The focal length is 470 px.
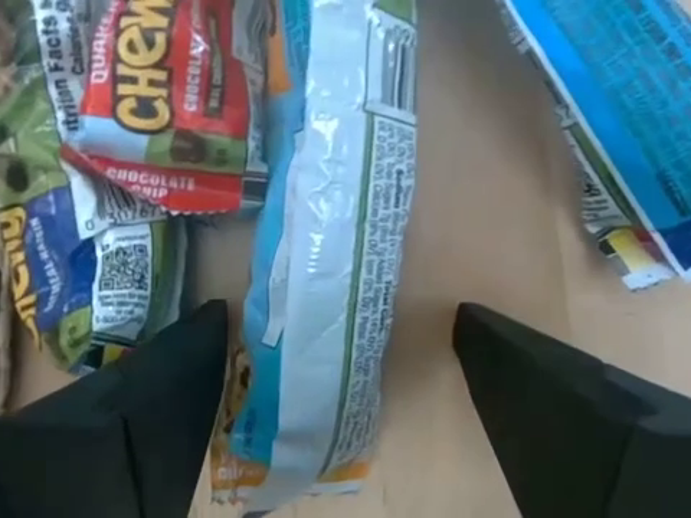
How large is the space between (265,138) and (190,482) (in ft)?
0.233

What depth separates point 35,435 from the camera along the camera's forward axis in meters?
0.041

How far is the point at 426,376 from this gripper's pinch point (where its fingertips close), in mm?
21

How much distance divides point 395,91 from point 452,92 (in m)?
0.026

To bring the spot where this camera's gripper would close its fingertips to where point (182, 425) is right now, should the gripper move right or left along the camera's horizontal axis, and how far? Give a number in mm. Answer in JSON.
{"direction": "left", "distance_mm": 28}

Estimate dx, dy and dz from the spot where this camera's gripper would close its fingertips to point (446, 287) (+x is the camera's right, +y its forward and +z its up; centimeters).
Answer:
(2.4, 0.1, 1.2)

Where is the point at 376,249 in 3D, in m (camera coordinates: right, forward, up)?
(0.006, 0.091, 0.002)

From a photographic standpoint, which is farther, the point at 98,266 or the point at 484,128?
the point at 484,128

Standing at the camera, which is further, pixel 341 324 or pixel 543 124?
pixel 543 124

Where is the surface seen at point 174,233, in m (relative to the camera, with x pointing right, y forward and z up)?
(-0.037, 0.099, 0.006)

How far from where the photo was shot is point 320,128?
0.083 metres

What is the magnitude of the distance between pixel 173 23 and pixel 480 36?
0.068 meters

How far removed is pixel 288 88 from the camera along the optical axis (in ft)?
0.296

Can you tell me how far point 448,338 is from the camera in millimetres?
111

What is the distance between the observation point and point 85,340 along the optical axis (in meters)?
0.084

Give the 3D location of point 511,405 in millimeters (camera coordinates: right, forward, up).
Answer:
(30, 88, -27)

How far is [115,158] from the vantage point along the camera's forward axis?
90 mm

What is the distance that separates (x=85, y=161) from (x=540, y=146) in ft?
0.327

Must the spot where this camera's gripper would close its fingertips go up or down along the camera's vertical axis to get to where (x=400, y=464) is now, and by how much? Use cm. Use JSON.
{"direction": "down", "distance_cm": 3.0}

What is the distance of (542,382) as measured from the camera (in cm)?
7.9

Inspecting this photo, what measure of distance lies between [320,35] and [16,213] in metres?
0.073

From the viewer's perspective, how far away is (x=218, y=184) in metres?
0.097

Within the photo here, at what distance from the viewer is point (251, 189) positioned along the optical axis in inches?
3.91

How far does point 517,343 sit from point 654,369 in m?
0.047

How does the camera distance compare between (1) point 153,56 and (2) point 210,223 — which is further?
(2) point 210,223
